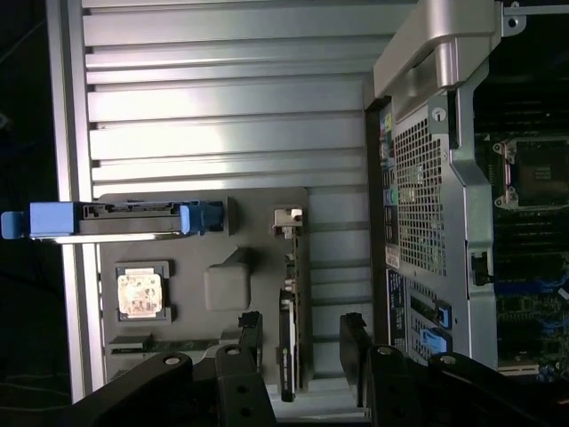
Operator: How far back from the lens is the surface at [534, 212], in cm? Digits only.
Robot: 35.7
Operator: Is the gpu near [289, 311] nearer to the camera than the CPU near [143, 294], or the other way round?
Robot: gpu
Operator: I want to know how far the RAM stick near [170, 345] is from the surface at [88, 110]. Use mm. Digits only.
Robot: 261
